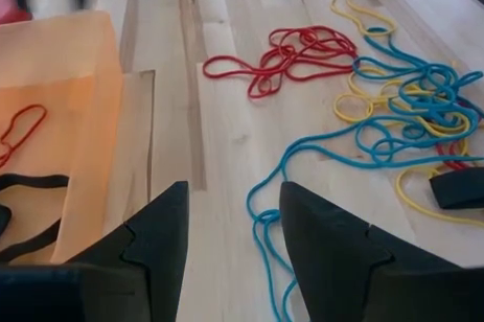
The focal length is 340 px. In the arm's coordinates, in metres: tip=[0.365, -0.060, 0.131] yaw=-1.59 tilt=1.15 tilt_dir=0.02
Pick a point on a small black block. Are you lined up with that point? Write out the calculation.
Small black block: pixel (471, 187)
Where the gripper would land if lowered vertically: (241, 319)
Error right in the image: about 0.148 m
Error up in the image: about 0.063 m
Image right, in the arm's axes = (cos(yaw), sin(yaw)) = (cos(-1.59), sin(-1.59)) = (-0.019, -1.000)
Image up, in the arm's axes = (-sin(yaw), cos(yaw)) = (1.000, -0.019)
Move = error right * image right + error up * image up = 0.148 * (-0.019, -1.000) + 0.063 * (1.000, -0.019) = (0.060, -0.149) m
Target = tip + move = (0.365, -0.060) + (0.060, -0.149) = (0.425, -0.209) m
Distance to move = sqrt(0.060^2 + (-0.149)^2) = 0.161 m
Lined up (within 0.02 m)? 0.161 >= 0.02, so no
